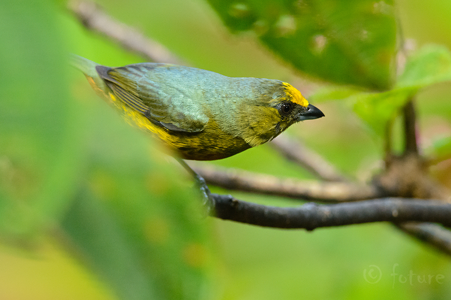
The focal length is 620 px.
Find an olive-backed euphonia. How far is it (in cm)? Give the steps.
Pixel: (199, 106)
Edges: (72, 63), (323, 116)
Span in pixels = sqrt((323 - 72)^2 + (116 - 63)^2) = 257 px
Real span ≈ 9.2 cm
Distance from the camera = focal length * real span / span in pixels = 620 * 9.2 / 257 = 22.2 cm
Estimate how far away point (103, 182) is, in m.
0.146
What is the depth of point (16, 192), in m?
0.120
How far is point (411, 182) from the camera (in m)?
0.281
